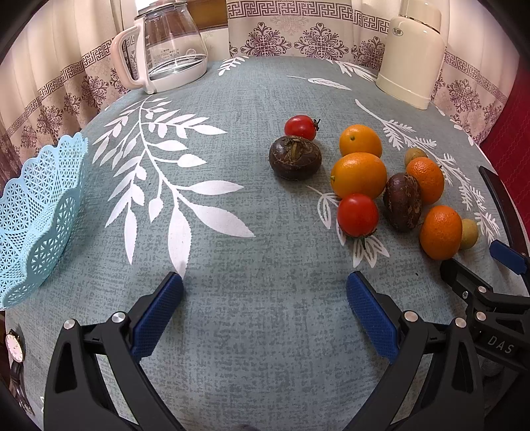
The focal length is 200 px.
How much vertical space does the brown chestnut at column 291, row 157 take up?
0.024 meters.
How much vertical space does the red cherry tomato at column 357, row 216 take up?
0.023 meters.
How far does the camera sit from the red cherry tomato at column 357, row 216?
0.112 meters.
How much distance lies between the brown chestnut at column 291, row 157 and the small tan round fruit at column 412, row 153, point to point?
0.122 meters.
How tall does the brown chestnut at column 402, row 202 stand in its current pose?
0.031 meters.
